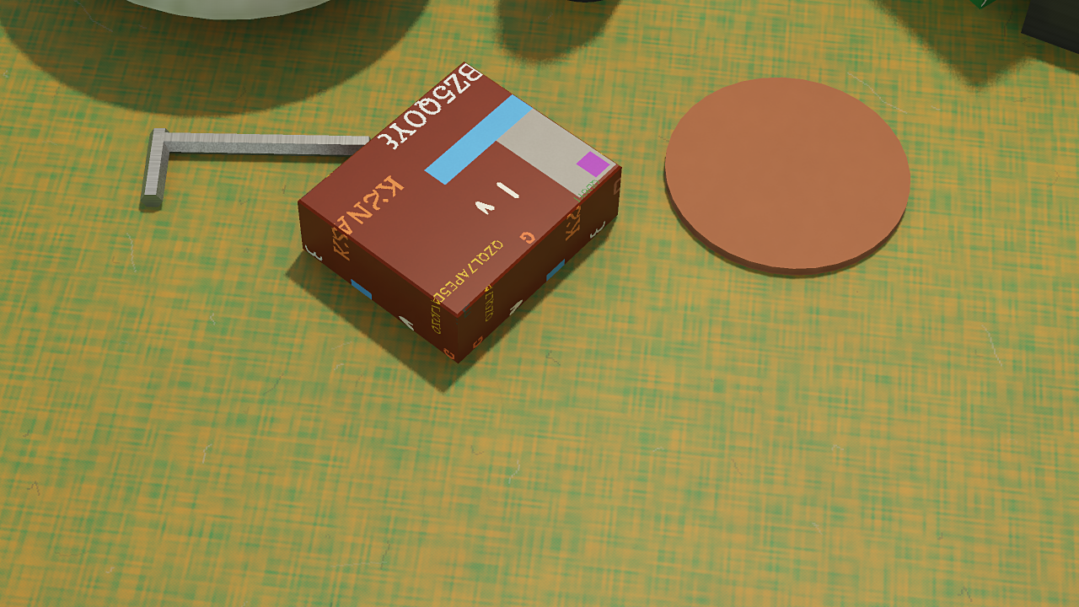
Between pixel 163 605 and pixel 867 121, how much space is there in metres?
0.32

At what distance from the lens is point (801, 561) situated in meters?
0.68

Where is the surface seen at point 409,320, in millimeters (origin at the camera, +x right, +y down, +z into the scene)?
(-45, 6, 727)

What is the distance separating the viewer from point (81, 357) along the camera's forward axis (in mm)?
721

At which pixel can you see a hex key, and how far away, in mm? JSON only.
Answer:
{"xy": [233, 146], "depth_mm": 769}

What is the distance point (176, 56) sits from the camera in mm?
801

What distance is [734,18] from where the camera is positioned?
82.0cm

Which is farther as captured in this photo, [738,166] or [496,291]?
[738,166]

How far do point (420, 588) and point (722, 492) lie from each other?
0.346ft

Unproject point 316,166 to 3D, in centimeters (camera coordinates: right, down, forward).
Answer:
(-8.2, -5.0, 77.2)

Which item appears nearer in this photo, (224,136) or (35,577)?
(35,577)

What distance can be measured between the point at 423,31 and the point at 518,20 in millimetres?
37

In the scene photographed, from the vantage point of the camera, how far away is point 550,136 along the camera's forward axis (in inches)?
29.33

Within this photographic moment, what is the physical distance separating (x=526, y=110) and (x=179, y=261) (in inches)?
5.31

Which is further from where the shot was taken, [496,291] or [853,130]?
[853,130]

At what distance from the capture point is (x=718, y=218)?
757 mm

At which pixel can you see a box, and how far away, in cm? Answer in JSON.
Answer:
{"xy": [459, 210], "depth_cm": 72.5}

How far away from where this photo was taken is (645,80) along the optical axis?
0.80m

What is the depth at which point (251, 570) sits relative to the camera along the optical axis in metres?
0.68
